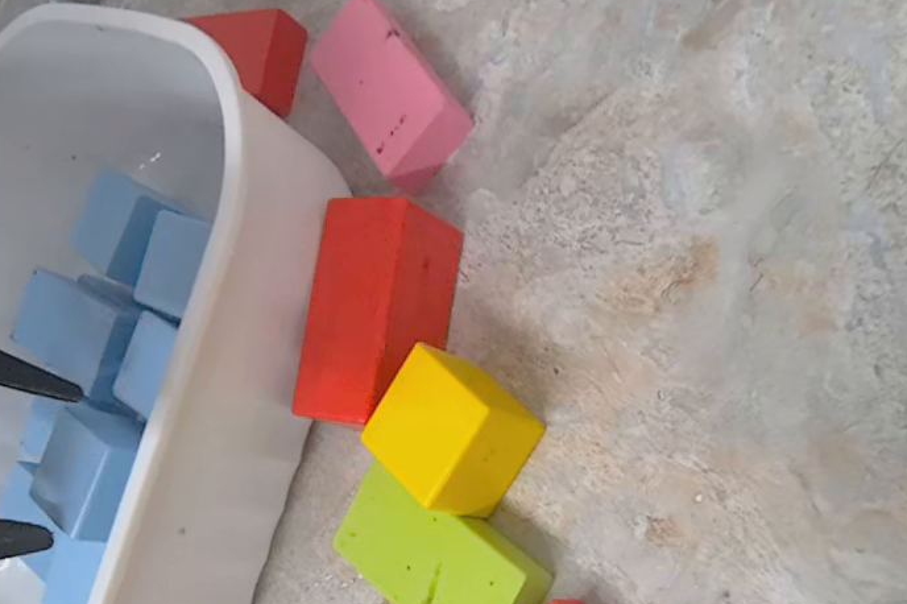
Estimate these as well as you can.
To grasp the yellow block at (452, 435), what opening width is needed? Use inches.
1.6in
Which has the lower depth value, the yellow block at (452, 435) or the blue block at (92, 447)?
the yellow block
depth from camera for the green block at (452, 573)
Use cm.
23.5cm
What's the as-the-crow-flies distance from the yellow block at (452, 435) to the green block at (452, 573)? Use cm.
3.6cm
